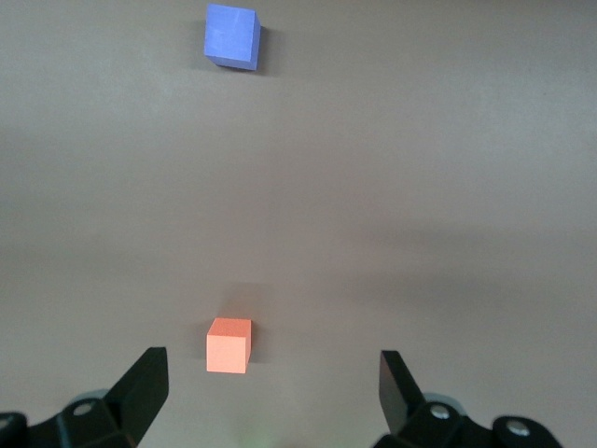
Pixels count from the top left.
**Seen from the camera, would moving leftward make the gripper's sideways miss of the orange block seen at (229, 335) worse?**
No

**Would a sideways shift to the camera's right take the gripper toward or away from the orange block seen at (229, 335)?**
Away from

